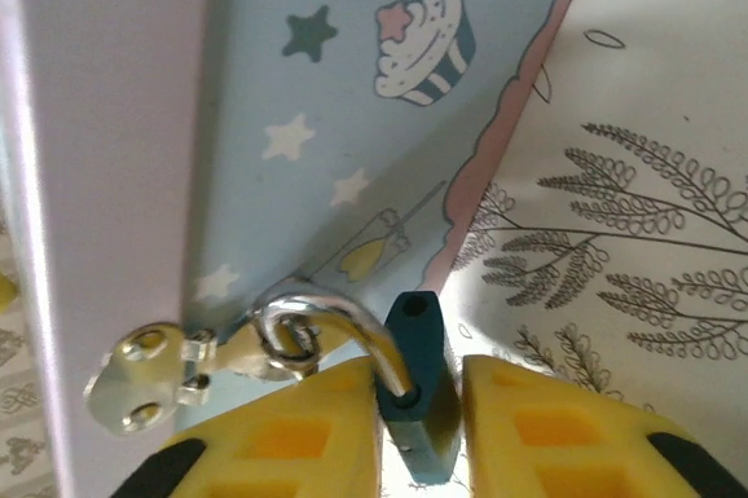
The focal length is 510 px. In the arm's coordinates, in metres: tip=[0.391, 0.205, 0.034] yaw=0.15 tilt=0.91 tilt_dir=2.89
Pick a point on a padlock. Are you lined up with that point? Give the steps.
Padlock: pixel (417, 340)
Spot straight below the gripper: (496, 347)
Gap right in the image ≈ 0.002 m
Gap up in the image ≈ 0.010 m
Image right, in the arm's axes = (cos(yaw), sin(yaw)) = (cos(0.15), sin(0.15)) = (0.989, 0.149)
Image up, in the arm's axes = (-sin(yaw), cos(yaw)) = (-0.149, 0.989)
Move = gap right × image right + gap up × image up = 0.002 × (0.989, 0.149) + 0.010 × (-0.149, 0.989) = (0.000, 0.010) m
Goal = tip + move = (0.391, 0.205) + (0.000, 0.010) = (0.391, 0.215) m
Length of the move = √(0.000² + 0.010²) = 0.010 m
Lined up (within 0.02 m)? 0.010 < 0.02, so yes
